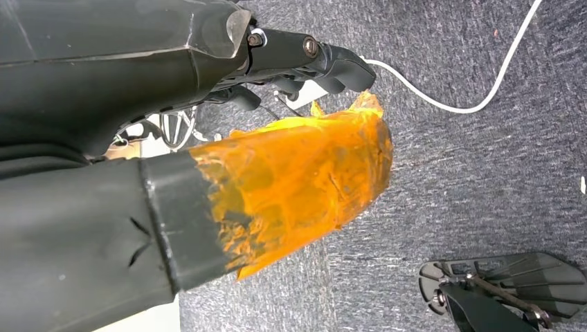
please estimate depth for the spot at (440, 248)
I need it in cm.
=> 55.2cm.
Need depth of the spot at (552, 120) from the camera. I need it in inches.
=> 17.7in.
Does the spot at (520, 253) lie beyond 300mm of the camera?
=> Yes.
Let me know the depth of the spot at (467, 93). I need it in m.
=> 0.530m.
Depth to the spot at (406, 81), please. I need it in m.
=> 0.609m.
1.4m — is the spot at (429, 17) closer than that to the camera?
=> Yes.
